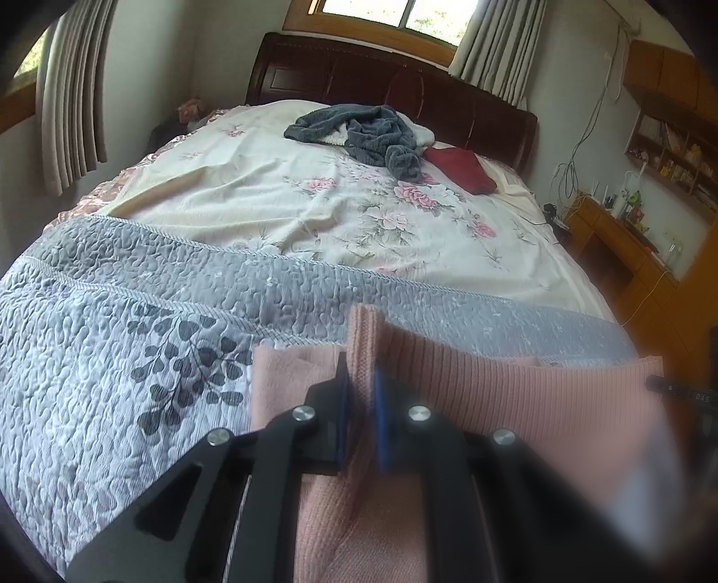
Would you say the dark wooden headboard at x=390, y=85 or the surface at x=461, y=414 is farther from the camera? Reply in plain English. Of the two, the dark wooden headboard at x=390, y=85 and the surface at x=461, y=414, the farther is the dark wooden headboard at x=390, y=85.
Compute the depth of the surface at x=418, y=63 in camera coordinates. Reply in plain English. From where the picture was taken, the surface at x=418, y=63 is about 1.140 m away.
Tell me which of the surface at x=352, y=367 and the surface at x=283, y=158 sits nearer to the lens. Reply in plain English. In the comparison between the surface at x=352, y=367 and the surface at x=283, y=158, the closer to the camera is the surface at x=352, y=367.
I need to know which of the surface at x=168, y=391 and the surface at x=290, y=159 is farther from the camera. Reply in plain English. Of the two, the surface at x=168, y=391 and the surface at x=290, y=159, the farther is the surface at x=290, y=159.
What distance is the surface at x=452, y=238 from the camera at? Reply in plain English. Seen from the camera, the surface at x=452, y=238 lies at a depth of 0.696 m.
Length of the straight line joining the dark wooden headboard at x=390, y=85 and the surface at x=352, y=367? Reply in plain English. The surface at x=352, y=367 lies at a distance from the dark wooden headboard at x=390, y=85 of about 1.663 m.
